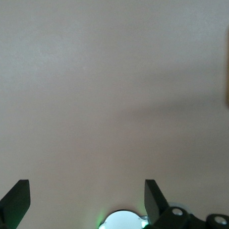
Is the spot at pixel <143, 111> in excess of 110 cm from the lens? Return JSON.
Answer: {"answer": false}
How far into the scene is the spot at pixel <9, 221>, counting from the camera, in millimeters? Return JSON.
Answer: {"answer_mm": 113}
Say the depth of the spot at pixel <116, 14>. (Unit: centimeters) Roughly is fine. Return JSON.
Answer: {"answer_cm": 55}
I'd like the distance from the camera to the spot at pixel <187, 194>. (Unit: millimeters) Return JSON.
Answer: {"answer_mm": 698}
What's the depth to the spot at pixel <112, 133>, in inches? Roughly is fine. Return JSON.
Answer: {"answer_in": 25}
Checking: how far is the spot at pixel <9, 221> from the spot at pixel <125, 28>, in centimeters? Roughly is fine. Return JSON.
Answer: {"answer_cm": 55}
